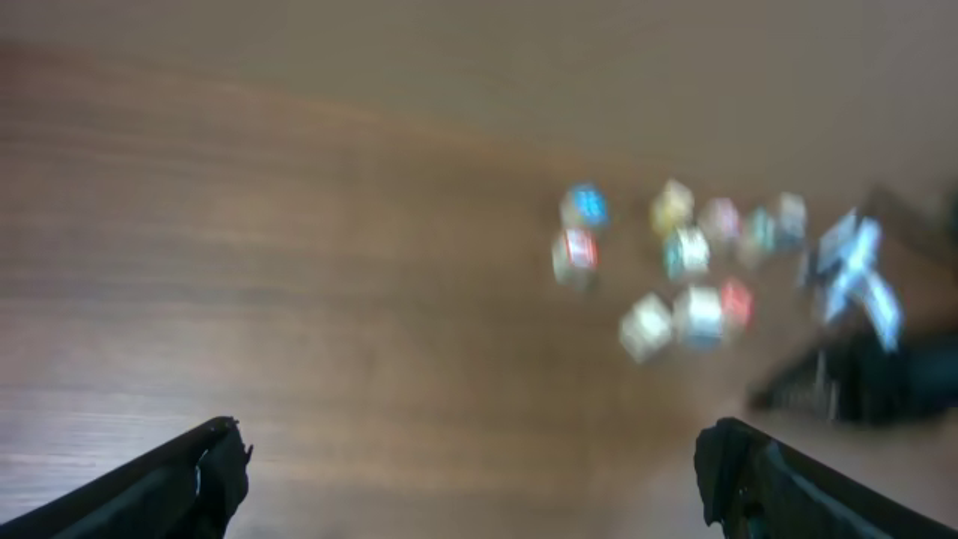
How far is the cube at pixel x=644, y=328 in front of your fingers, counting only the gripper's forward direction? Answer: Roughly 28 cm.
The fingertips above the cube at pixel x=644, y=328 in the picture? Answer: No.
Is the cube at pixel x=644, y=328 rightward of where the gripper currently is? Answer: Yes
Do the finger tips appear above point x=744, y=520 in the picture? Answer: Yes.
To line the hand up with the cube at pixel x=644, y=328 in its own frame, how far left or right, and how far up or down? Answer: Right 14 cm, down 15 cm.
